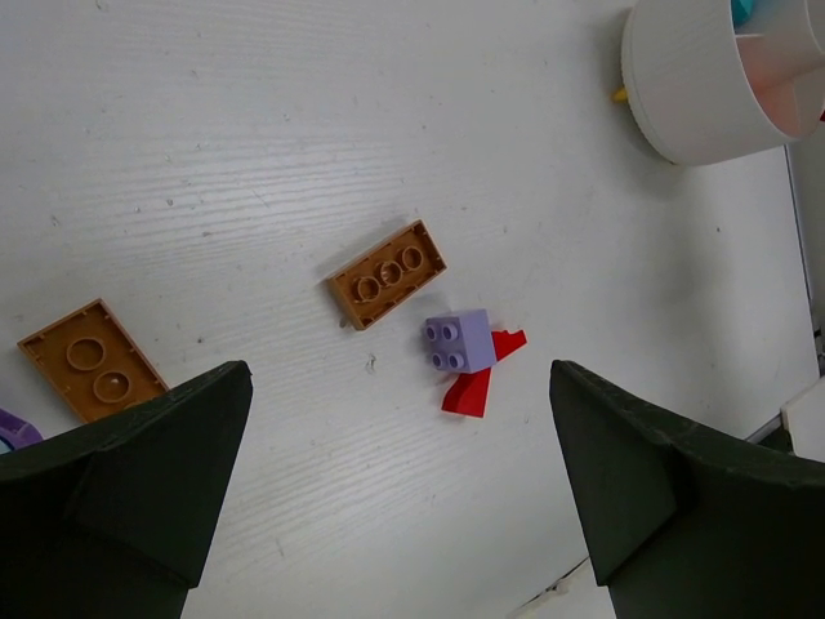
Query: How much lateral travel brings the tool tip in line with the purple brick @ (459, 335)?
Result: 29 mm right
Query: How far forward until the jaws are level with the purple brick @ (459, 335)?
Result: 80 mm
